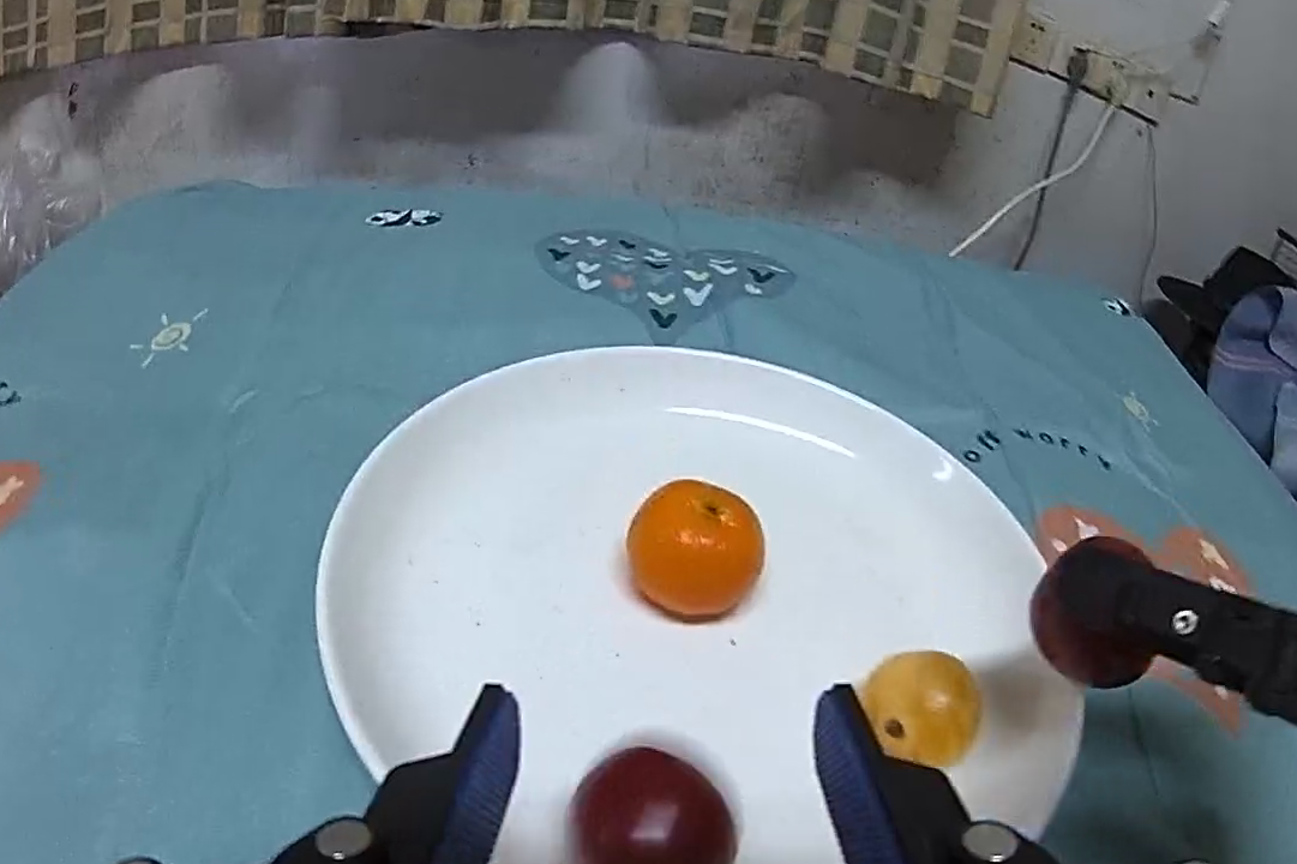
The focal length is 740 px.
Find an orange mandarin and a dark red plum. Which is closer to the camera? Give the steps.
Orange mandarin: pixel (696, 545), depth ≈ 22.9 cm
Dark red plum: pixel (652, 822), depth ≈ 15.1 cm
Comparison: 15.1 < 22.9
Answer: dark red plum
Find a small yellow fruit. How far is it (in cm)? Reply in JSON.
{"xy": [919, 708], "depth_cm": 19.9}
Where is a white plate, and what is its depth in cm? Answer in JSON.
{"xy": [473, 519], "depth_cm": 25.9}
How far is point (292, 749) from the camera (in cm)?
18.6
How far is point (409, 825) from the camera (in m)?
0.08
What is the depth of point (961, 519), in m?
0.29
